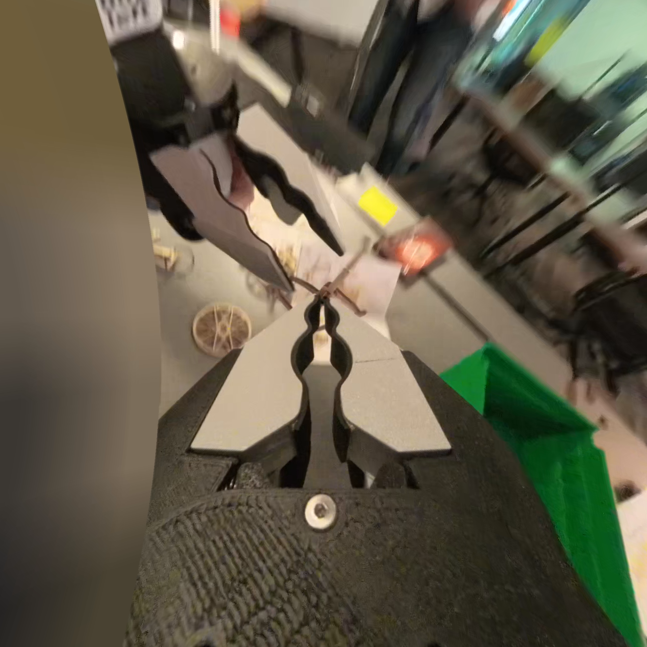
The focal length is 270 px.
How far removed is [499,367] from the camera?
0.39 meters

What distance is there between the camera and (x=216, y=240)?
14.6 cm

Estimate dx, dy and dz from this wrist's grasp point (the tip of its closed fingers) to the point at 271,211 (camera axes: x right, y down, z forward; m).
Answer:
(-0.088, -0.178, 0.310)

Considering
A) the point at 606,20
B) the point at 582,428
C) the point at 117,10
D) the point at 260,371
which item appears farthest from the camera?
the point at 606,20

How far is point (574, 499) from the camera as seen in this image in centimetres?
35.3

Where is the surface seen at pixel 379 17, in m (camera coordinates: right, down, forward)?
(0.238, -1.307, 1.158)

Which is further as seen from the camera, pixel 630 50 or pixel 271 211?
pixel 630 50

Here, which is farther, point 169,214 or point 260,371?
point 169,214

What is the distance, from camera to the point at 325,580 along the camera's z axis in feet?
0.14

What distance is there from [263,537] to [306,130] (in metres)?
0.80

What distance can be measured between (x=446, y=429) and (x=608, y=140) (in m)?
7.75

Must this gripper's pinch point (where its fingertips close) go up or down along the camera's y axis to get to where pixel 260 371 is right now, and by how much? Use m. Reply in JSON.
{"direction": "down", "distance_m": 0.029}

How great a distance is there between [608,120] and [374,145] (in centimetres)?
462.9

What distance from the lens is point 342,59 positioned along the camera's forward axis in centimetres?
335.6

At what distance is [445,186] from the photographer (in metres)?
2.78

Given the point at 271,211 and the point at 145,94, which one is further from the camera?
the point at 271,211

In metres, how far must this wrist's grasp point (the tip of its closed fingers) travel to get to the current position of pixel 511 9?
7.11

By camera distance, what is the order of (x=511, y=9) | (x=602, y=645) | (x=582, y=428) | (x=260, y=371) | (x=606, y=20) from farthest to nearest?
(x=511, y=9) → (x=606, y=20) → (x=582, y=428) → (x=260, y=371) → (x=602, y=645)

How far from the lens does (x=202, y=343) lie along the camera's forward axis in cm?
30.8

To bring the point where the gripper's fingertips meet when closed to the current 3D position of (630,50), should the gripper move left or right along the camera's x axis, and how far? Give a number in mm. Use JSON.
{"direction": "right", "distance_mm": 4220}

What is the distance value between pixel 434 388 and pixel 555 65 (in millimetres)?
6581

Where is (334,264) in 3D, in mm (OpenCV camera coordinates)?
(16, -86, 392)

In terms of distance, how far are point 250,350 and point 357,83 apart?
6.925 ft

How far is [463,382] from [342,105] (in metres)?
2.36

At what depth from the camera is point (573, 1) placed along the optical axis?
3775 millimetres

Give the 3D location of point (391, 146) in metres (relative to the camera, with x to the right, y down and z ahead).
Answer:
(0.415, -1.085, 1.666)

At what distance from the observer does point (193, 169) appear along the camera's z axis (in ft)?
0.47
